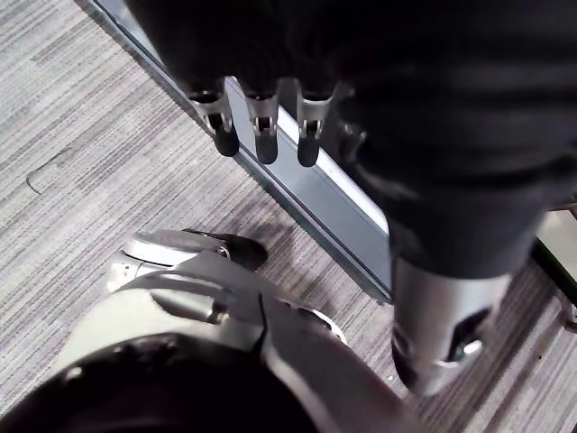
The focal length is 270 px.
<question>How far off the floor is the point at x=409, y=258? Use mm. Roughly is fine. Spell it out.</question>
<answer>five hundred twenty-one millimetres</answer>
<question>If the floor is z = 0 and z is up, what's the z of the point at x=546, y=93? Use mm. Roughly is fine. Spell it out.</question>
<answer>five hundred fifty-seven millimetres</answer>
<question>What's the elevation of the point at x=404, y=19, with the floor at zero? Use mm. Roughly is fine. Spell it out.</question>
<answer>five hundred fifty-six millimetres</answer>
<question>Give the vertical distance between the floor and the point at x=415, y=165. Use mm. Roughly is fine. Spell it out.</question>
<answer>five hundred forty millimetres</answer>
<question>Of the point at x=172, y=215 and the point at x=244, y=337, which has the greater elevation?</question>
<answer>the point at x=244, y=337</answer>
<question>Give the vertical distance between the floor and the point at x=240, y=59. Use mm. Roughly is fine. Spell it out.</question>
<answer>five hundred twenty-two millimetres</answer>
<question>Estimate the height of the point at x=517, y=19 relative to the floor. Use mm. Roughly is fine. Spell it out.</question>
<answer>five hundred sixty-three millimetres</answer>
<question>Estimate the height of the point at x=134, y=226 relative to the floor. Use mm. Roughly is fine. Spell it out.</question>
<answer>zero millimetres</answer>
